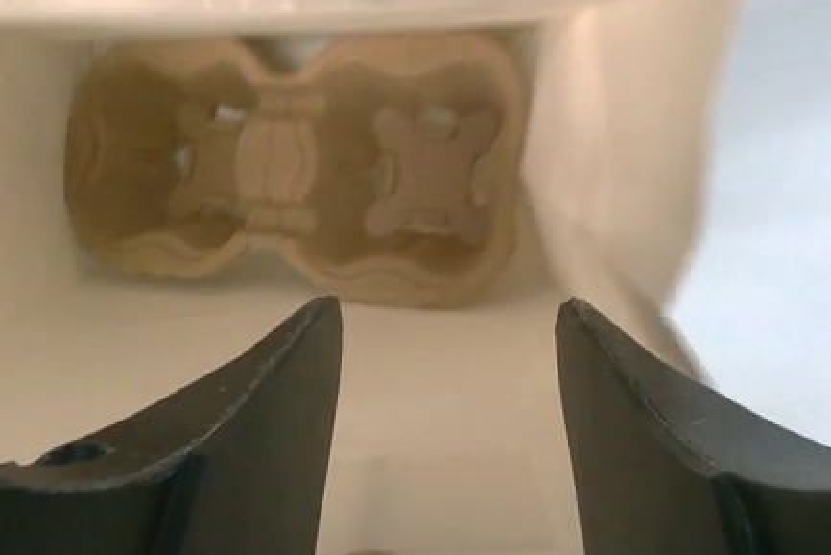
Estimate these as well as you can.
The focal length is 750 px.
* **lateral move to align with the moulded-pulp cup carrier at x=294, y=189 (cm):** left 6.8
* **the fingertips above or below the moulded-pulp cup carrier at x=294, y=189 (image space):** below
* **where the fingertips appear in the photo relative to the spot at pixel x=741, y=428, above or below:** above
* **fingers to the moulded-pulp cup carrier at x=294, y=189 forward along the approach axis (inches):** 5.5
